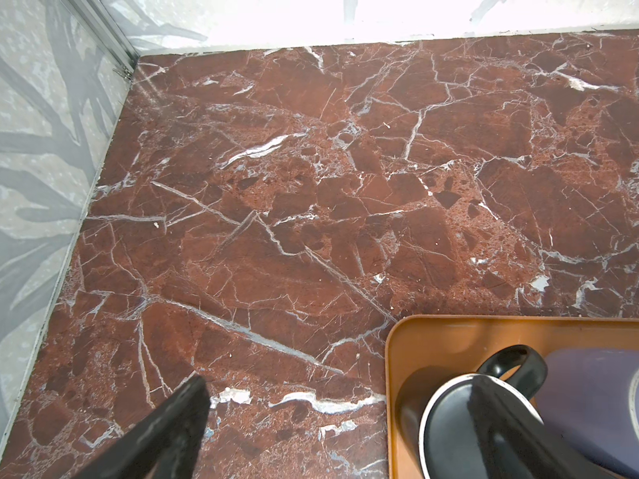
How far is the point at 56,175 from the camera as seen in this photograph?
0.399 metres

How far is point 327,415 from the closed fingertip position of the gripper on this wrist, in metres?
0.196

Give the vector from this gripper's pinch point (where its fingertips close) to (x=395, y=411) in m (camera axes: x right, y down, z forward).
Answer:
(0.065, 0.100, 0.153)

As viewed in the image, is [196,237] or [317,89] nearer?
[196,237]

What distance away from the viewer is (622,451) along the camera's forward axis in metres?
0.163

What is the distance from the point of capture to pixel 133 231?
1.156 ft

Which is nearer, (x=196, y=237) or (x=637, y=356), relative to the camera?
(x=637, y=356)

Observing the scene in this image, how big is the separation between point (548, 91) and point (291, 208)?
39.3 centimetres

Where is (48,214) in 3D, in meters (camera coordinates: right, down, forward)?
(-0.362, -0.032, 0.388)

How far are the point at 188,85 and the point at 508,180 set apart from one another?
477 mm

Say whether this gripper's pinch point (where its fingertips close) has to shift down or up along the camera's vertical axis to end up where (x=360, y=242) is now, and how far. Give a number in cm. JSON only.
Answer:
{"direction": "up", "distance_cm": 4.8}

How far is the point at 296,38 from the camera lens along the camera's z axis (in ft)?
1.526

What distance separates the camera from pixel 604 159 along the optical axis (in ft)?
1.027

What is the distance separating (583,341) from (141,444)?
357mm

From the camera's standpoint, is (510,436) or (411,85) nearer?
(510,436)

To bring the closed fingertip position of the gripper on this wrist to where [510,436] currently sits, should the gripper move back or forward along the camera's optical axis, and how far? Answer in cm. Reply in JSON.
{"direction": "back", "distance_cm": 2.5}

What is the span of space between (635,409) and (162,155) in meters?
0.525

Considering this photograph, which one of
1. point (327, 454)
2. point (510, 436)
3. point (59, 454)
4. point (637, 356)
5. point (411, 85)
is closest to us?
point (510, 436)

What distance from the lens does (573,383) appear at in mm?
202

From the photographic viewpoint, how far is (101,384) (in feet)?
0.964

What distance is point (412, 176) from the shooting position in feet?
1.099

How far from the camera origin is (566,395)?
0.205 meters

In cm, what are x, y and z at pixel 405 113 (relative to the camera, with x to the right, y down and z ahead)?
(12.2, -16.7, 37.0)

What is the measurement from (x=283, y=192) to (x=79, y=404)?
29.4cm

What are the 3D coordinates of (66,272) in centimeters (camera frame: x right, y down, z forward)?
(-30.0, 3.6, 34.4)

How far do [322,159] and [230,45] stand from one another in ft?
0.931

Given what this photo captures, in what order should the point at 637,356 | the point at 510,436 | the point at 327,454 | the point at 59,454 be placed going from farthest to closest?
the point at 59,454 → the point at 327,454 → the point at 637,356 → the point at 510,436
